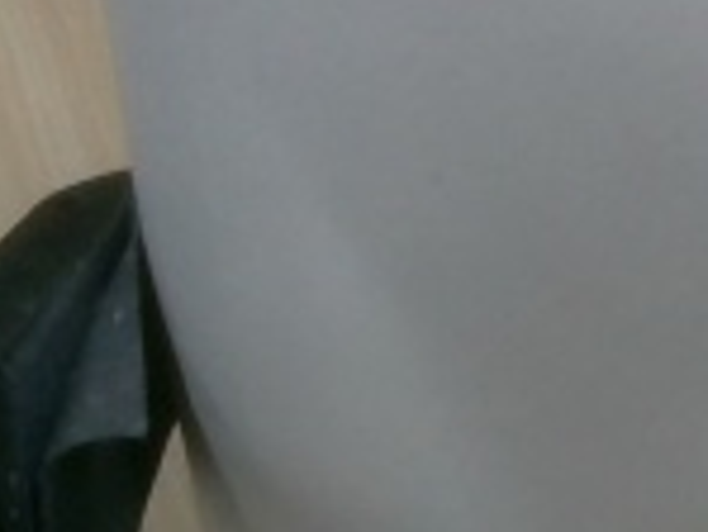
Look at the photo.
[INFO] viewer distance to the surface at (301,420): 6.3 centimeters
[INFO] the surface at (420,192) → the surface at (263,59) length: 1.1 centimeters
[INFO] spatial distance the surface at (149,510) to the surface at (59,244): 9.3 centimeters
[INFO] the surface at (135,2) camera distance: 6.0 centimeters
